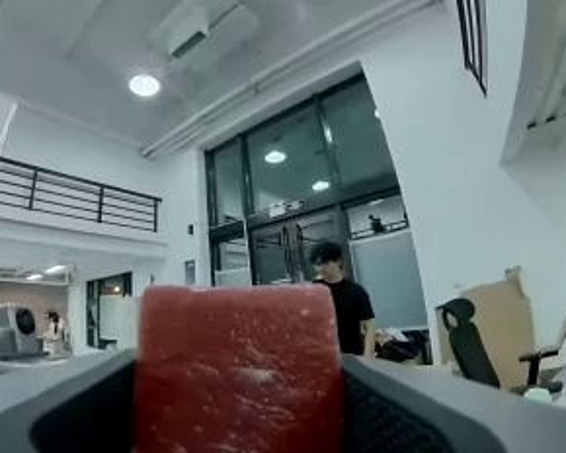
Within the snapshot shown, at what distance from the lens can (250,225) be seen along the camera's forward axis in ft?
16.97

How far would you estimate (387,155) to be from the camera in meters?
4.13

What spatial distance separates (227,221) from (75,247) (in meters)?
2.82

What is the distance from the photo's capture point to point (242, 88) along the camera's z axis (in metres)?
4.76

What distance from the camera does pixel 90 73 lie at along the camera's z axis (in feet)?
15.70

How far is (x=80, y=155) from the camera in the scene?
4.78 metres

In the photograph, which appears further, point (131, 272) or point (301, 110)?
point (131, 272)

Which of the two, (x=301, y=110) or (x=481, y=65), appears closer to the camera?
(x=481, y=65)

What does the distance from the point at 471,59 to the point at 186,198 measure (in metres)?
5.31

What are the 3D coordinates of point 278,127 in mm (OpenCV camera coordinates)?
(-72, -1844, 5335)

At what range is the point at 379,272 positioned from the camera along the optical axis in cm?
397.2

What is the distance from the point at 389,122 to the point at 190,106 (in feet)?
13.61

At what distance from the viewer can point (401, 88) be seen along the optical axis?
3762 millimetres

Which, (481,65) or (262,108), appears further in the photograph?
(262,108)

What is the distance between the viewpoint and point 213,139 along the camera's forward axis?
5664mm

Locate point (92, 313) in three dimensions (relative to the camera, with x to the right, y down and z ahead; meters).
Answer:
(-5.812, 2.780, 7.847)

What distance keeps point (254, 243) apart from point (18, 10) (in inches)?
230.28

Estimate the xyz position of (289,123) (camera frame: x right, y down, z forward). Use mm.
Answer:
(145, -1865, 5192)

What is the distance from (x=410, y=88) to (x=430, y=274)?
244.0 cm

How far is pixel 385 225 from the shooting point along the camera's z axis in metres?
4.08

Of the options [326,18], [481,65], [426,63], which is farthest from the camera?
[326,18]

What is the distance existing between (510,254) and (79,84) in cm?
739.1

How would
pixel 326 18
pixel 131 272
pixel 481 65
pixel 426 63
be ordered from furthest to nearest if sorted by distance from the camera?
1. pixel 131 272
2. pixel 326 18
3. pixel 426 63
4. pixel 481 65
